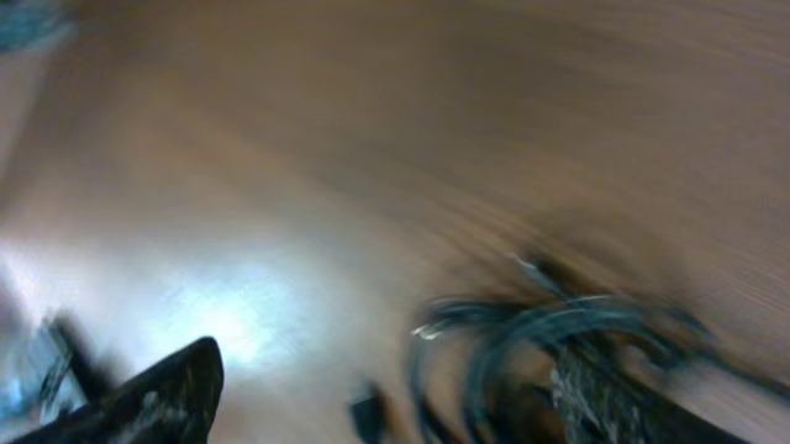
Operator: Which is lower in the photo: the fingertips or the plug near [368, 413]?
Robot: the plug near [368, 413]
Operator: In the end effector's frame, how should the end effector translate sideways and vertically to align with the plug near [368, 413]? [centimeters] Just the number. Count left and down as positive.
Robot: [1.7, 16.8]
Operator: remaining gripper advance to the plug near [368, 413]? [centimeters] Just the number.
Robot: 12.6
